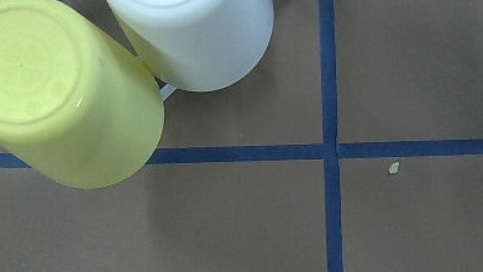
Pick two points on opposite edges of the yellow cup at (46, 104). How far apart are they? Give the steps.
Physical size ≈ 5.7 cm
Edges: (12, 151), (102, 31)
Apparent size = √((102 - 12)² + (151 - 31)²) = 150 px
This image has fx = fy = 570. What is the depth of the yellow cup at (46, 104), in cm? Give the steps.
Depth = focal length × physical size / apparent size = 570 × 5.7 / 150 = 21.7 cm
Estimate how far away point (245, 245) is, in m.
0.360
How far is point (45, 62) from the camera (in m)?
0.210
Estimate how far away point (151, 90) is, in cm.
27.3
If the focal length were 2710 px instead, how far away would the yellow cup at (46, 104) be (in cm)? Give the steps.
Depth = focal length × physical size / apparent size = 2710 × 5.7 / 150 = 103.0 cm
